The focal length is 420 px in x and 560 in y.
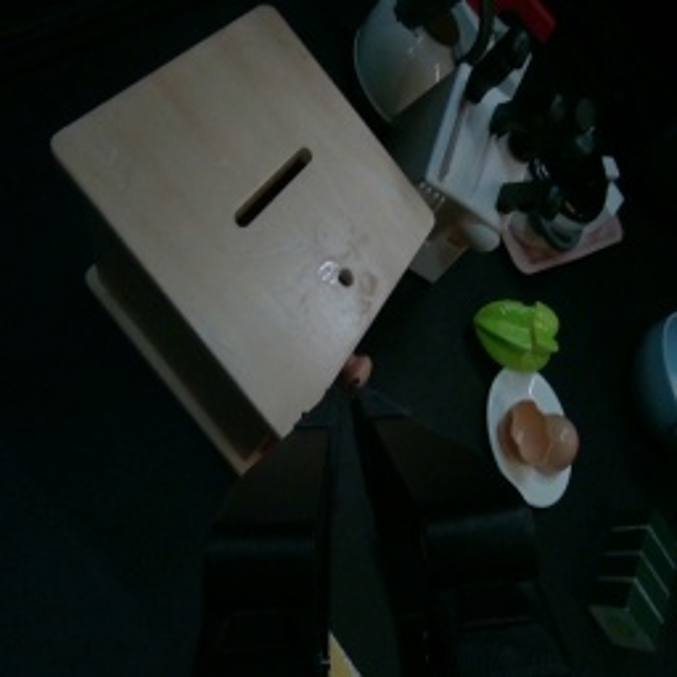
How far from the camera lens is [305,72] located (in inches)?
8.79

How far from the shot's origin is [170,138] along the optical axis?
0.185m

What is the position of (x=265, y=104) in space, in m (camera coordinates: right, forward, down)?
(-0.037, 0.209, -0.090)

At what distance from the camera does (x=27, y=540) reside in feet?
0.678

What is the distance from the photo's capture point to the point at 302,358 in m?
0.183

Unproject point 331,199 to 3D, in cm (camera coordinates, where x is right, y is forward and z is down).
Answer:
(-0.4, 20.9, -5.4)

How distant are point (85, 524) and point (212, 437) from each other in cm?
7.2

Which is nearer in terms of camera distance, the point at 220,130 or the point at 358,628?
the point at 220,130

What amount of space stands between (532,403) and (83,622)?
31.1cm

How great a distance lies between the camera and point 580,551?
0.329 metres

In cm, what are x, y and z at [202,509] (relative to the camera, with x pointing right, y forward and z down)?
(-8.0, 24.0, 7.3)

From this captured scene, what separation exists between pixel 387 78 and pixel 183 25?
16.4 cm

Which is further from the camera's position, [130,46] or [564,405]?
[564,405]

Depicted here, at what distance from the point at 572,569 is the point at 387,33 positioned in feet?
1.165

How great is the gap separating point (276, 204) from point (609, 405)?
352 millimetres

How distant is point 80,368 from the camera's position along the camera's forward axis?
0.234m

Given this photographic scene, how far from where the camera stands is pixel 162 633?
0.217m

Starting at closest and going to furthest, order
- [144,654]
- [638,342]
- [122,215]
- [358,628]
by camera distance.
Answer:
[122,215] < [144,654] < [358,628] < [638,342]

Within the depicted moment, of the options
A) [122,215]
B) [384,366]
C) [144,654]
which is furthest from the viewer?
[384,366]

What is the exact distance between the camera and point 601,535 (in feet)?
1.118

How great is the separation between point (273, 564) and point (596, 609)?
0.341m

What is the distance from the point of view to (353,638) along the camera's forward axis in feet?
0.826

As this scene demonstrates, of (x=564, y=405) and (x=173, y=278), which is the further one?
(x=564, y=405)
